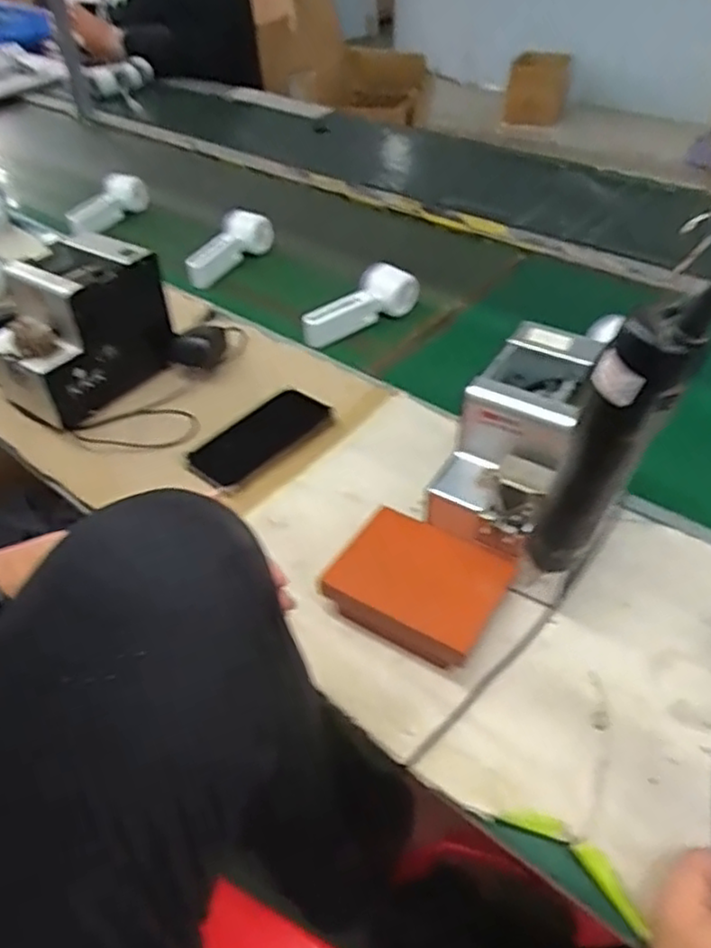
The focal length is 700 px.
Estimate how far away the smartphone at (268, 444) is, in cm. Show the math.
Edge pixels: (200, 477), (317, 400)
True size parallel to the image plane ≈ 14.9 cm
Size in the image = √((317 - 200)² + (477 - 400)²) = 140 px
Depth = focal length × true size / size in the image = 700 × 14.9 / 140 = 74.5 cm
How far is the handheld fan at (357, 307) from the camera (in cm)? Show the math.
Edge pixels: (301, 325), (417, 279)
True size parallel to the image plane ≈ 16.1 cm
Size in the image = √((417 - 301)² + (325 - 279)²) = 125 px
Depth = focal length × true size / size in the image = 700 × 16.1 / 125 = 90.2 cm
